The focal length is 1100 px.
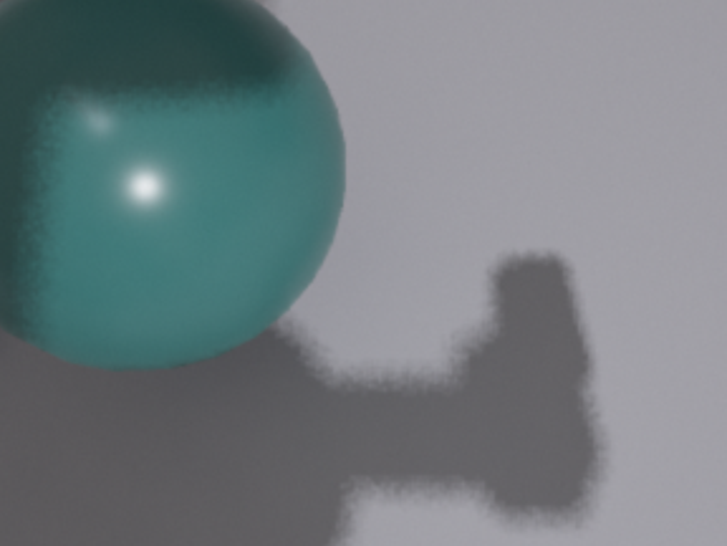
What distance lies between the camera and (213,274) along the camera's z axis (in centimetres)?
16.5

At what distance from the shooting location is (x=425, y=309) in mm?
209

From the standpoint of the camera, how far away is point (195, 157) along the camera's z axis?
0.158 meters

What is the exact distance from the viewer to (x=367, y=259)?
214 millimetres

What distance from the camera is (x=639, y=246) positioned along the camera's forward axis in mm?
205
